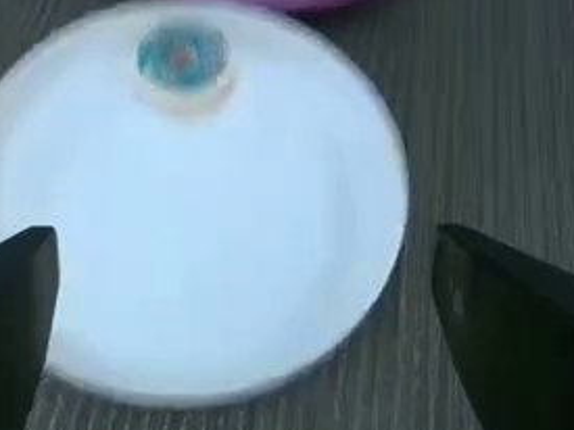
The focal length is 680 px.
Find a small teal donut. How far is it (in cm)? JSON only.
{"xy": [180, 51], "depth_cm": 33.6}
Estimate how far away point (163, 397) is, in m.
0.25
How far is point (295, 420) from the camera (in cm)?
26.3
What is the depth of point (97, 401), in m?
0.27
